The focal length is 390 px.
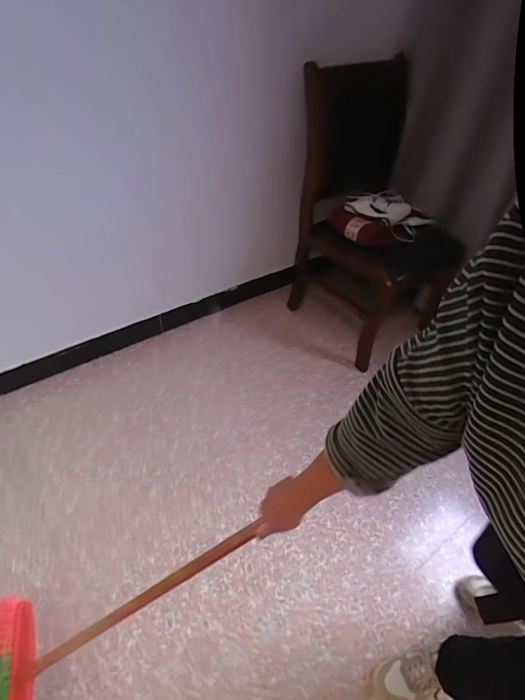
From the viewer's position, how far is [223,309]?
1.77m

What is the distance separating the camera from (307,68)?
113.8 centimetres

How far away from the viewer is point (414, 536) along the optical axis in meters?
1.15

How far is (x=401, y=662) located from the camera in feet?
2.91

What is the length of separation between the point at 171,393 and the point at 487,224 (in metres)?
1.36

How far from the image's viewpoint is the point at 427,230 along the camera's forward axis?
1.54 meters

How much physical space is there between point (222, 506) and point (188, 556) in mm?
163

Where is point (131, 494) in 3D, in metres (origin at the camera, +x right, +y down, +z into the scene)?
(-0.382, 0.421, 1.148)

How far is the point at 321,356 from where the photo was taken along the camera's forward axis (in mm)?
1598

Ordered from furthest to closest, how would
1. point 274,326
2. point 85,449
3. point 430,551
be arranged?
point 274,326 > point 85,449 > point 430,551

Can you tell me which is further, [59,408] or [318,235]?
[318,235]

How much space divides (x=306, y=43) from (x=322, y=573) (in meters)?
1.38

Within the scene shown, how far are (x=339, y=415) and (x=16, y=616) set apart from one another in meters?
1.02

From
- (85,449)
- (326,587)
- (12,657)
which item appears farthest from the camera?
(85,449)

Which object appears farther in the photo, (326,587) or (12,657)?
(326,587)

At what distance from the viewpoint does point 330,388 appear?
1481 mm

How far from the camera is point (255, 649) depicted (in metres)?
0.92

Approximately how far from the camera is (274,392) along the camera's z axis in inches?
56.80

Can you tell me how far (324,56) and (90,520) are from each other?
147.8 centimetres

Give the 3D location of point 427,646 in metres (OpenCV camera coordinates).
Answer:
(0.389, 0.700, 0.933)

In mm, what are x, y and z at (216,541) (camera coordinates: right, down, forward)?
(-129, 531, 1094)

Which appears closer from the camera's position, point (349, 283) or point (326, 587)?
point (326, 587)

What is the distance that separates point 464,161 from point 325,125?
579 mm
